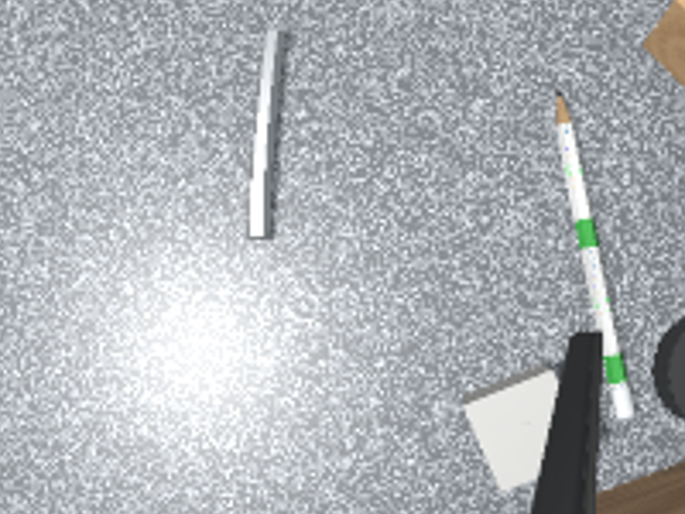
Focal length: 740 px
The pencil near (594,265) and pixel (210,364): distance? about 14.7 centimeters
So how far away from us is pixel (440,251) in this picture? about 26.9 centimeters
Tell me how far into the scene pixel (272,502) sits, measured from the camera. about 27.1 centimeters
